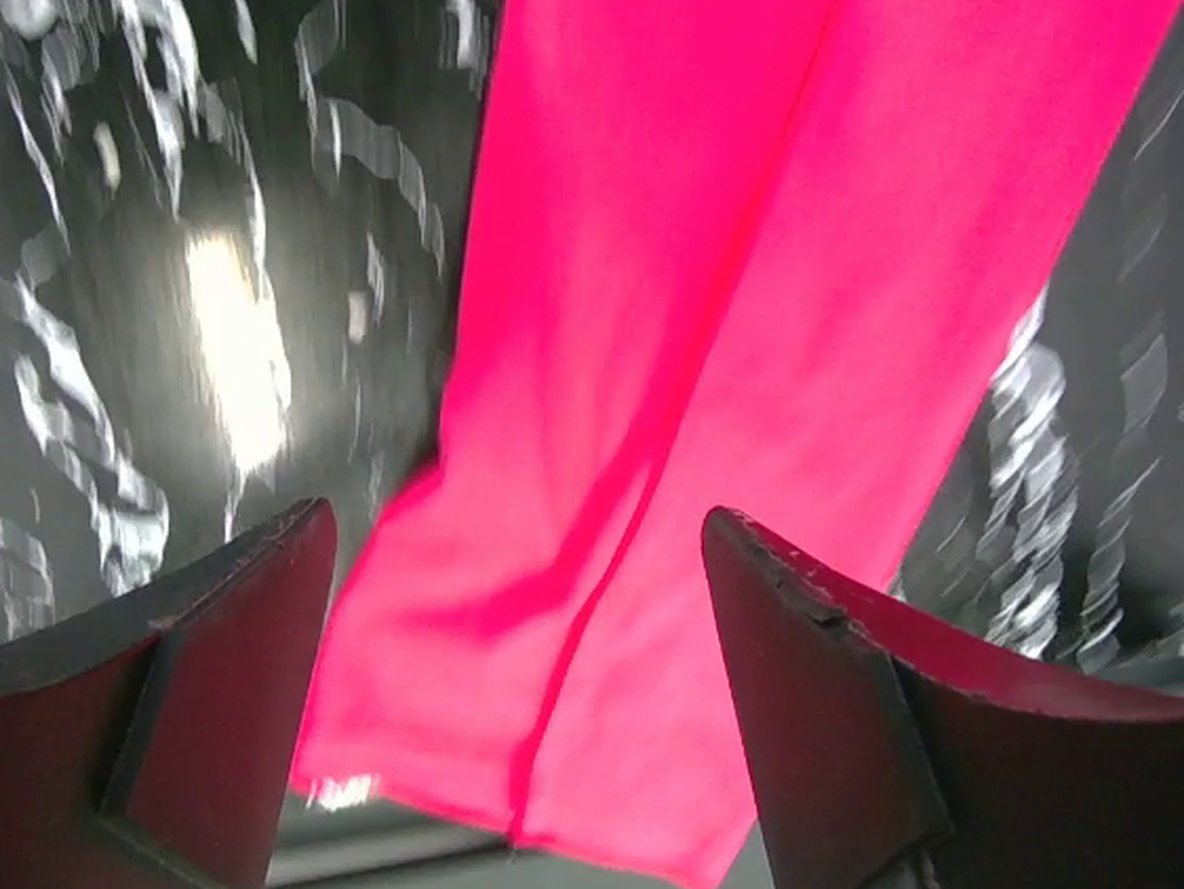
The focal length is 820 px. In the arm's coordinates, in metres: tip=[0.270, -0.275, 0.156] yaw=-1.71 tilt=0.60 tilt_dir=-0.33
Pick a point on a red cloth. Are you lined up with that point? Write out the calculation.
Red cloth: pixel (738, 327)
Spot straight below the gripper: (471, 360)
Error right in the image ≈ 0.094 m
Error up in the image ≈ 0.010 m
Image right, in the arm's axes = (cos(yaw), sin(yaw)) = (cos(-1.71), sin(-1.71)) = (-0.139, -0.990)
Image up, in the arm's axes = (-sin(yaw), cos(yaw)) = (0.990, -0.139)
Move = error right × image right + error up × image up = 0.094 × (-0.139, -0.990) + 0.010 × (0.990, -0.139) = (-0.003, -0.094) m
New position = tip + move = (0.270, -0.275) + (-0.003, -0.094) = (0.267, -0.369) m
Length of the move = √((-0.003)² + (-0.094)²) = 0.094 m
Lined up (within 0.02 m)? 0.094 ≥ 0.02, so no
